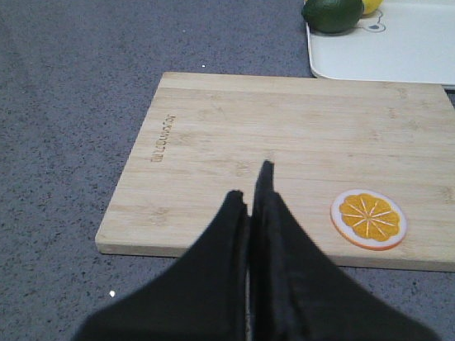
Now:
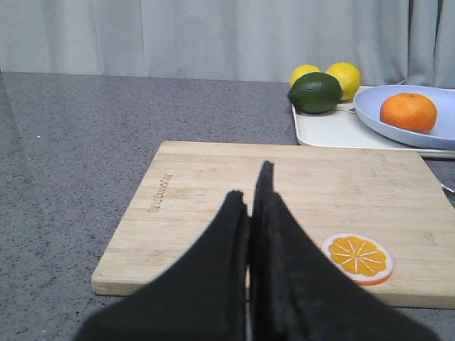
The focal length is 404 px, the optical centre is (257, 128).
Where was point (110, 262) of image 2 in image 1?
[113, 222]
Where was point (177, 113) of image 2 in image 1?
[180, 32]
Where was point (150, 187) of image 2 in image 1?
[152, 132]
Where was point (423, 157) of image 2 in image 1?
[447, 91]
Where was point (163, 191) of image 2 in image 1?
[166, 136]
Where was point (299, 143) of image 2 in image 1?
[312, 74]
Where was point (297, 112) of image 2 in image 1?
[312, 32]
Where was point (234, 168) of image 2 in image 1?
[241, 106]
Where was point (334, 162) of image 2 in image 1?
[350, 99]
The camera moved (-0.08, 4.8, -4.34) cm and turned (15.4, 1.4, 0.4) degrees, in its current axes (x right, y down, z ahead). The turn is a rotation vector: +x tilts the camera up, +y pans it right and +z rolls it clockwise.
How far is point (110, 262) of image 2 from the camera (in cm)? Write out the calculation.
In image 1: (113, 222)
Lens distortion: small
Corrected for the turn = (113, 222) rotated by (-15.4, -1.4, -0.4) degrees = (86, 350)
Disparity in y = 350 - 262 = 88 px
Pixels from centre = 350 - 128 = 222 px
Depth = (focal length * move down - pixels from centre * move ahead) / disparity = (404 * 4.8 - 222 * (-4.34)) / 88 = (1939.2 - (-963.48)) / 88 = 2902.68 / 88 = 33.0 cm
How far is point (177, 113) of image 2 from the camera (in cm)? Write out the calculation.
In image 1: (180, 32)
Lens distortion: small
Corrected for the turn = (180, 32) rotated by (-15.4, -1.4, -0.4) degrees = (172, 143)
Disparity in y = 143 - 113 = 30 px
Pixels from centre = 143 - 128 = 15 px
Depth = (focal length * move down - pixels from centre * move ahead) / disparity = (404 * 4.8 - 15 * (-4.34)) / 30 = (1939.2 - (-65.1)) / 30 = 2004.3 / 30 = 66.8 cm
